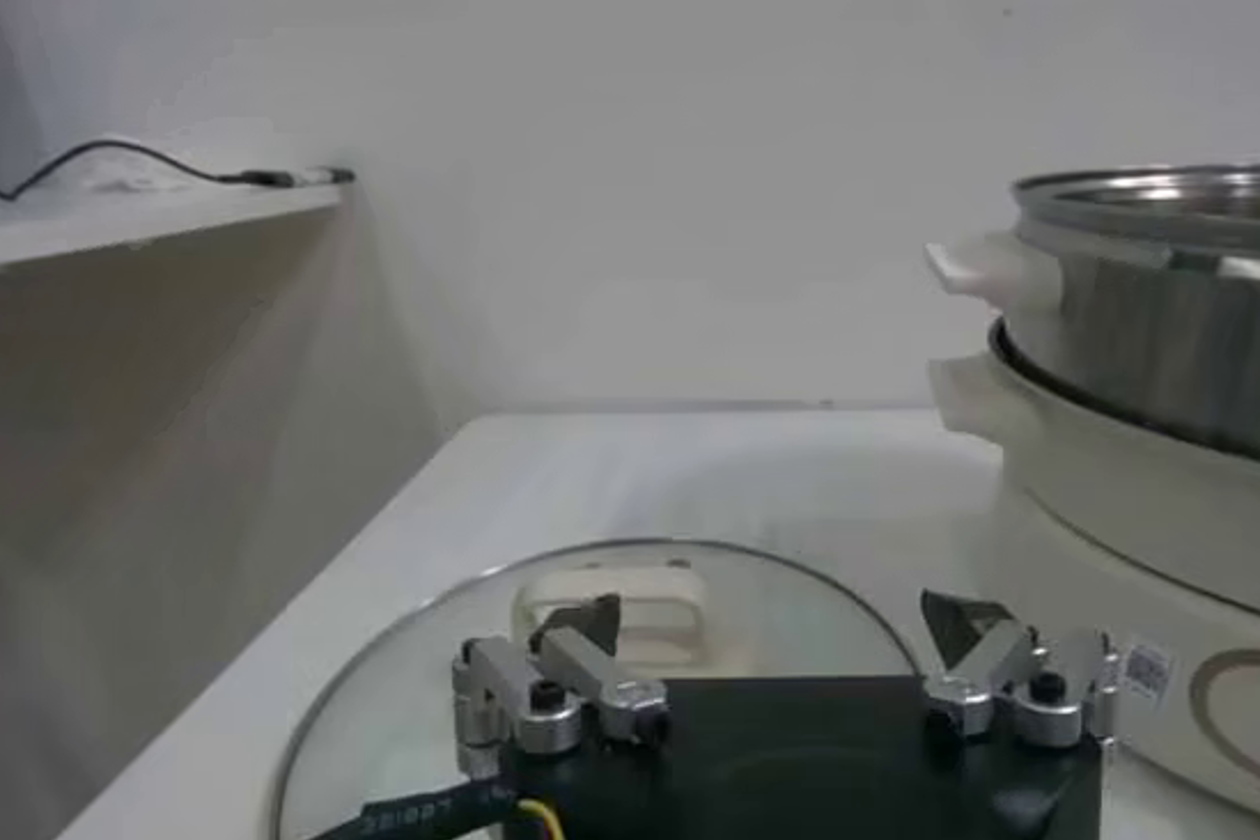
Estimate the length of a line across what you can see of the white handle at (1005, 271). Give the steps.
True span ≈ 4.8 cm
Edges: (932, 271), (1059, 271)
Apparent span = 1059 - 932 = 127 px
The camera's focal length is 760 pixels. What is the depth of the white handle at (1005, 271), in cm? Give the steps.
Depth = focal length × true span / apparent span = 760 × 4.8 / 127 = 28.7 cm
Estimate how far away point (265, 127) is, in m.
0.627
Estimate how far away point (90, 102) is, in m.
0.628
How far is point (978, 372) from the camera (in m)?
0.354
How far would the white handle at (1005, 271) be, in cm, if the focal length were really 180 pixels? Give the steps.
Depth = focal length × true span / apparent span = 180 × 4.8 / 127 = 6.8 cm
